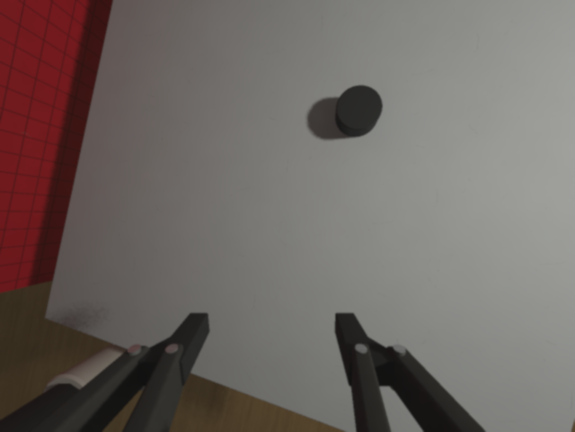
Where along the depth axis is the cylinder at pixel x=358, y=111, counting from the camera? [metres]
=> Maybe 0.269 metres.
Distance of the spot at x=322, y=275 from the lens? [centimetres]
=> It's 29.9 centimetres away.
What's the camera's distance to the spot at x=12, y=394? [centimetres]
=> Depth: 143.0 centimetres.
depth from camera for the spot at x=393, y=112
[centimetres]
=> About 28.8 centimetres from the camera.
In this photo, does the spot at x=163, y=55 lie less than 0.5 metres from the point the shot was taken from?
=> Yes
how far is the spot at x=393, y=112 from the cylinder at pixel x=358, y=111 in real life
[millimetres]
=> Looks like 51 millimetres.
